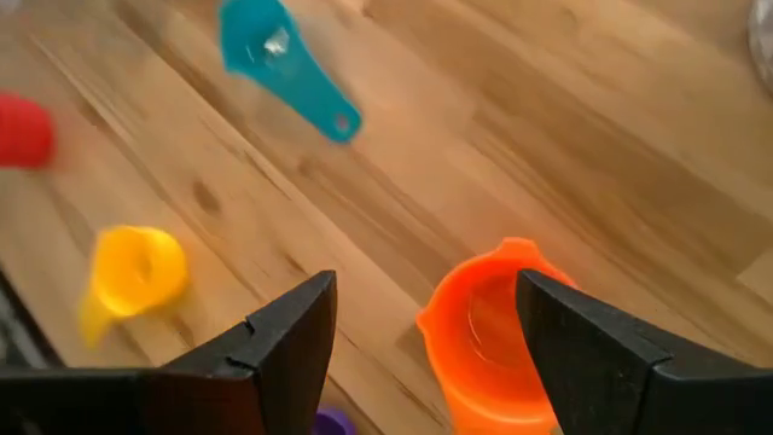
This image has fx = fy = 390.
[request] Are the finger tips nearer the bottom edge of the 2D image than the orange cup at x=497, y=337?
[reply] no
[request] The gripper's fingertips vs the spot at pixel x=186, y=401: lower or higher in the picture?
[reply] higher
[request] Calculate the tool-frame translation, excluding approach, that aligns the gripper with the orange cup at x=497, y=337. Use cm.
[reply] 5.5 to the right, 10.3 down
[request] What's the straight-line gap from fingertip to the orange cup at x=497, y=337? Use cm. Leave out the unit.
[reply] 16.2
